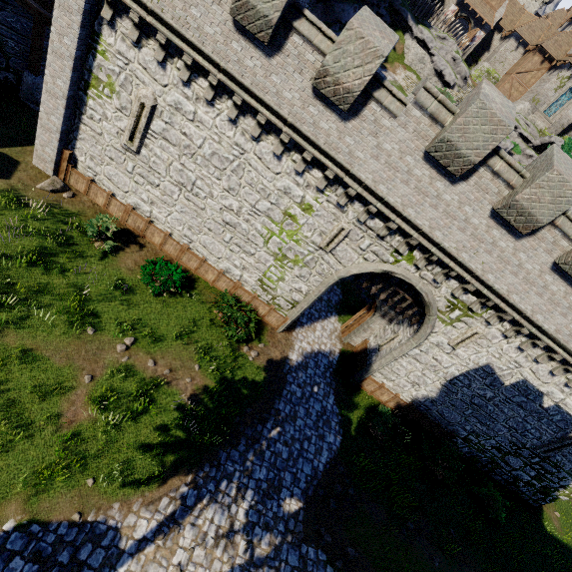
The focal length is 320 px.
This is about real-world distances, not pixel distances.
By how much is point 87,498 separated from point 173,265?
8.56 m

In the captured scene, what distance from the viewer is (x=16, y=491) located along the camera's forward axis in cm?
784

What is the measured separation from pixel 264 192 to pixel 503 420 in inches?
646

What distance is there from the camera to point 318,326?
18642mm

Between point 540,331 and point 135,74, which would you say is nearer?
point 135,74

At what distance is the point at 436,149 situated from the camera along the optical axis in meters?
9.57

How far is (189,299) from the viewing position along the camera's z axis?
565 inches

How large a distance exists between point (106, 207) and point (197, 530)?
42.8 feet

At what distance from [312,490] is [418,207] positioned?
36.4 ft

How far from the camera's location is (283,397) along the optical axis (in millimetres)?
14132

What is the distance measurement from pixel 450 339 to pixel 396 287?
3362mm

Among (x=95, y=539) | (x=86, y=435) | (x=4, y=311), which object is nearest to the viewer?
(x=95, y=539)

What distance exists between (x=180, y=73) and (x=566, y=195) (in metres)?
12.7

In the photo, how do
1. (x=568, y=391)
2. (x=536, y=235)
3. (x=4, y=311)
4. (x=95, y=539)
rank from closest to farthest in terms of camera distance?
(x=95, y=539)
(x=4, y=311)
(x=536, y=235)
(x=568, y=391)

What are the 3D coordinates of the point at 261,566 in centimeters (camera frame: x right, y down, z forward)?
(-76, 837, 993)

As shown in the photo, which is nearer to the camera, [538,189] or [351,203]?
[538,189]

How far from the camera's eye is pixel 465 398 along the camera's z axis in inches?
646

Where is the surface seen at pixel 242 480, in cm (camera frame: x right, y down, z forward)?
(-150, 655, 1107)

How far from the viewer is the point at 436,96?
9.14m

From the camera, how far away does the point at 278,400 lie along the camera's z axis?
45.5 feet

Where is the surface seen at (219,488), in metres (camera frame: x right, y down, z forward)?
(-2.16, 6.48, 10.51)

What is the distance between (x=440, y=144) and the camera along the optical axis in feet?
30.9

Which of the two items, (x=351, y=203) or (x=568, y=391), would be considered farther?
(x=568, y=391)
